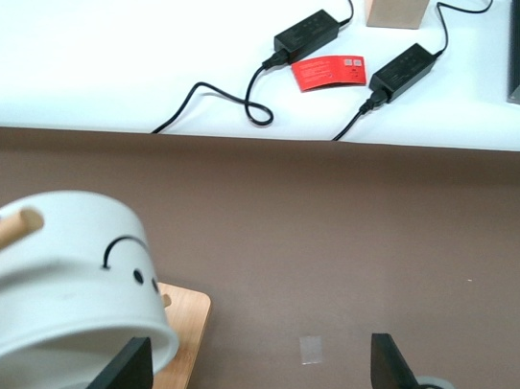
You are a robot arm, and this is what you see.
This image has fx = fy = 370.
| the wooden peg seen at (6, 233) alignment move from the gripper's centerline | left 0.09 m, up 0.05 m |
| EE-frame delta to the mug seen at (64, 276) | left 0.09 m, up 0.03 m, back 0.00 m |
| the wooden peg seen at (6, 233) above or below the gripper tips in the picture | above |
